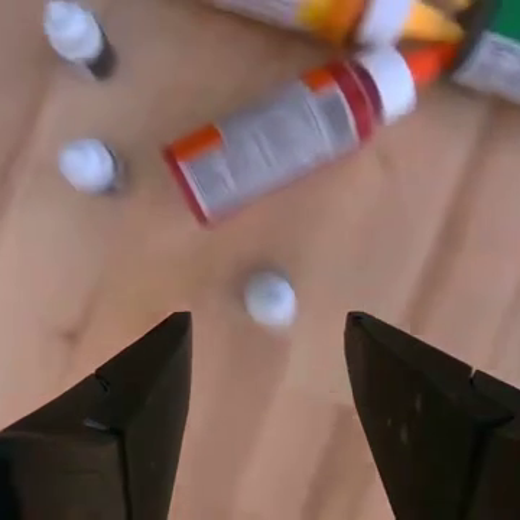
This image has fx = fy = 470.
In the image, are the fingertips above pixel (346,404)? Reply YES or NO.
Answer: YES
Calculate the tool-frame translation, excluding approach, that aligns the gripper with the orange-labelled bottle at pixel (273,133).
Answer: right: 0.002m / up: 0.039m
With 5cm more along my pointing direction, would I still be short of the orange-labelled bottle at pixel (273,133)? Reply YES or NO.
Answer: YES
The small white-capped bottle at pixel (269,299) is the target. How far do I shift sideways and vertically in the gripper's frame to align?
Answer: right: 0.003m / down: 0.031m
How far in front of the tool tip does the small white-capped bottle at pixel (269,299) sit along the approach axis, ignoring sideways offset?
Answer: 0.086m
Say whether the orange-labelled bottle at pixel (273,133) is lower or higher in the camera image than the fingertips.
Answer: higher
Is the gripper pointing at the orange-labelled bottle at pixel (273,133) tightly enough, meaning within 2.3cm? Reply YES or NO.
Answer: NO
